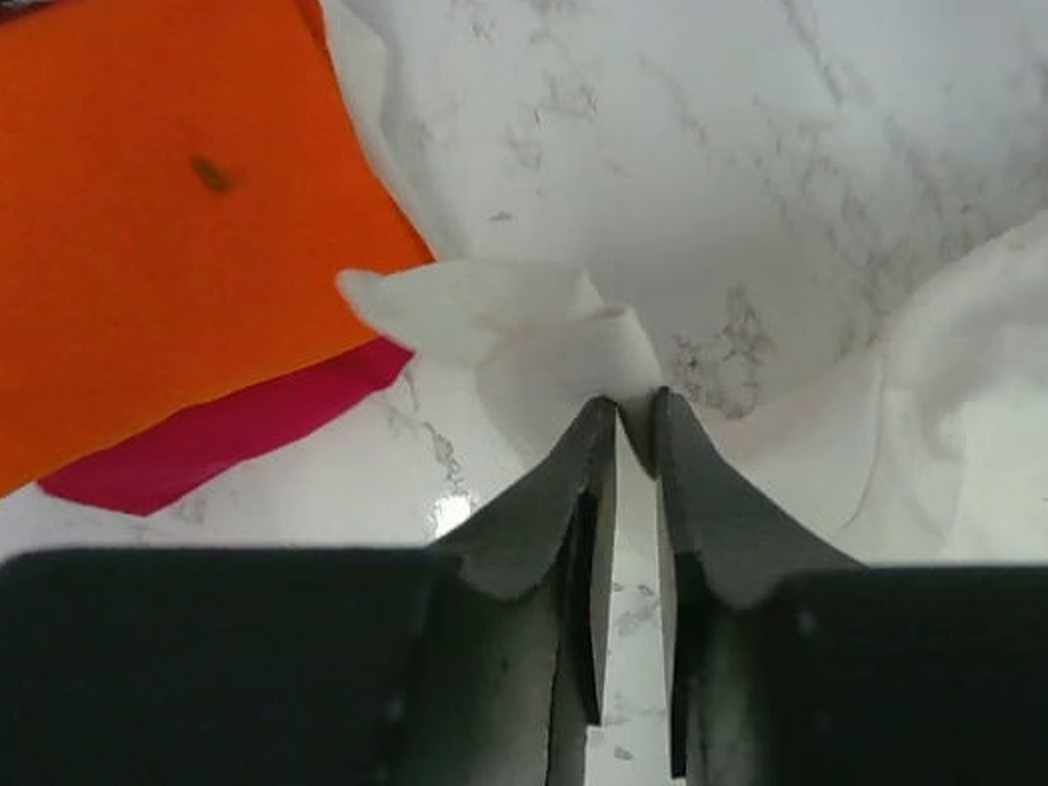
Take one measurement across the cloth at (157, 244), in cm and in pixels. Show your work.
Actual span ≈ 18.2 cm
Edge pixels: (58, 6), (220, 396)
Span in the image = √((220 − 58)² + (396 − 6)²) = 422 px
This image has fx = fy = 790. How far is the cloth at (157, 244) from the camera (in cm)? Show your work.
Depth = focal length × actual span / span in the image = 790 × 18.2 / 422 = 34.1 cm
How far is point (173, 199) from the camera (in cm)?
34.6
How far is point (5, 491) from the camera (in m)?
0.324
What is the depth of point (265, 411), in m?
0.398
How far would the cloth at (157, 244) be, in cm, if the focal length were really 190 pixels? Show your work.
Depth = focal length × actual span / span in the image = 190 × 18.2 / 422 = 8.2 cm
